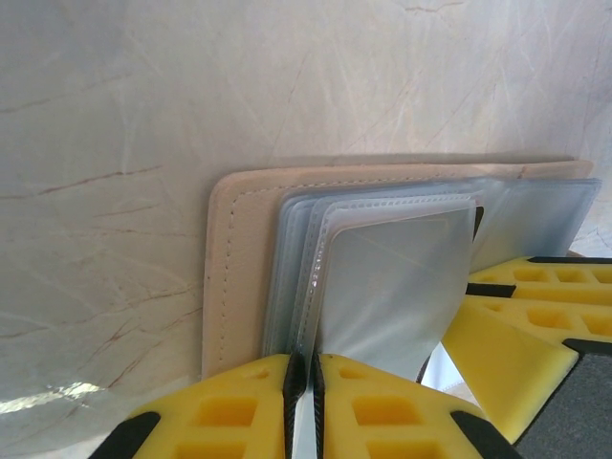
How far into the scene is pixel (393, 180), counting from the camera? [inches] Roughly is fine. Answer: About 4 inches
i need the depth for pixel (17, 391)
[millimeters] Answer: About 65 millimeters
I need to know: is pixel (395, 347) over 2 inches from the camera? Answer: Yes
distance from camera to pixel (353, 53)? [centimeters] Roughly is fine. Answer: About 7 centimeters
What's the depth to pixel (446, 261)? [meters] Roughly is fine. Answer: About 0.11 meters
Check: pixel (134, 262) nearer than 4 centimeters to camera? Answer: No
